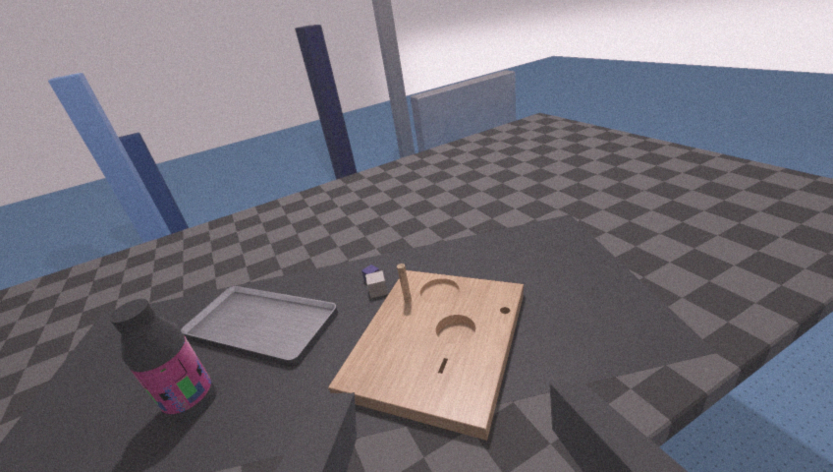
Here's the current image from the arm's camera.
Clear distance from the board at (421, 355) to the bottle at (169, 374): 12.7 cm
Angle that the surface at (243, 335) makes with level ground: 0°
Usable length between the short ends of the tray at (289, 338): 17.7 cm
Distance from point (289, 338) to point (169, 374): 12.9 cm
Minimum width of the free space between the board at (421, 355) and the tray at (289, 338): 5.8 cm
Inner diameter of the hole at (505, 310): 1.1 cm
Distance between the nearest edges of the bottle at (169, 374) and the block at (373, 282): 19.4 cm
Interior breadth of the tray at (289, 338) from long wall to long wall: 8.9 cm
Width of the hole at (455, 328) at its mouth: 4.2 cm
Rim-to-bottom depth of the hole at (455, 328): 1.2 cm
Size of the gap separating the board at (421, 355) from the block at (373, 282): 1.2 cm
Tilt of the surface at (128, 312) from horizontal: 0°
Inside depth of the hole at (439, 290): 0.7 cm
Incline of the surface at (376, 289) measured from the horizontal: 90°
